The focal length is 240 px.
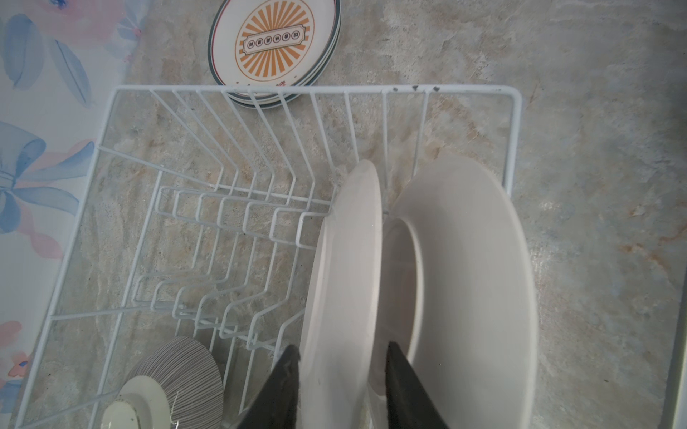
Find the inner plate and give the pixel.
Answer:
(342, 267)

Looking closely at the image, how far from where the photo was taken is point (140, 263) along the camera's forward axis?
1.097 feet

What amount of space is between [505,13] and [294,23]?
235mm

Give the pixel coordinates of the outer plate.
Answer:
[476,267]

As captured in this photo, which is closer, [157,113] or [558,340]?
[558,340]

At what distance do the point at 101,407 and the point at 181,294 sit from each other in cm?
18.3

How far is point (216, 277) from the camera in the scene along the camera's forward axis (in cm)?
29.9

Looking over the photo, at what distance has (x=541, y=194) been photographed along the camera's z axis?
0.722ft

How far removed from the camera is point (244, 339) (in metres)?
0.28

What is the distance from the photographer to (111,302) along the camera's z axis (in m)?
0.34

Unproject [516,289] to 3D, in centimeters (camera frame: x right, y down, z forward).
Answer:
(5.9, 2.1, 7.9)

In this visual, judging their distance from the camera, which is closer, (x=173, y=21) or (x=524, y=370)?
(x=524, y=370)

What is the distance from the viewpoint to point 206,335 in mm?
290

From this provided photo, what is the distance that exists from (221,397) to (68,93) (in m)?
0.48

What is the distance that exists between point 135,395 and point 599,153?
0.46m

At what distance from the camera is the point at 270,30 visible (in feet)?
1.01

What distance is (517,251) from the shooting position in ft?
0.27

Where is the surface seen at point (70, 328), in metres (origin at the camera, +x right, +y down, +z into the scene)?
(-0.393, 0.148, 0.353)

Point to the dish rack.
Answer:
(468,88)

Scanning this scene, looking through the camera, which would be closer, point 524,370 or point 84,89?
point 524,370
